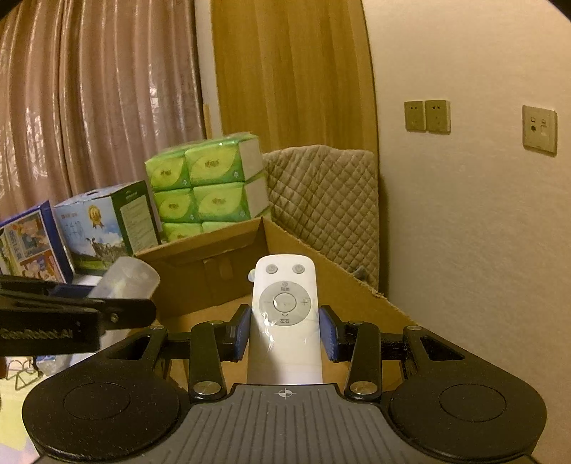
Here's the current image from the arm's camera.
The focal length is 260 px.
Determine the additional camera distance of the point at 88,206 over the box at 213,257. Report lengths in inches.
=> The gap is 2.9in.
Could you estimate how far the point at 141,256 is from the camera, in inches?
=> Somewhere near 13.8in.
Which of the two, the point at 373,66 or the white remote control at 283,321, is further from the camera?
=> I'd go with the point at 373,66.
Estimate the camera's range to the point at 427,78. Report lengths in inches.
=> Its depth is about 20.8in.
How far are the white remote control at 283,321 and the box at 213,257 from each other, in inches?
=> Approximately 11.5in.
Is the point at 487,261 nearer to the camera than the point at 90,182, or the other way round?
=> The point at 487,261, by the look of it.
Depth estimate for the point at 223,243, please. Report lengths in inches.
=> Roughly 15.7in from the viewpoint.
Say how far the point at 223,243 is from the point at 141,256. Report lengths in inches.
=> Estimated: 5.0in.
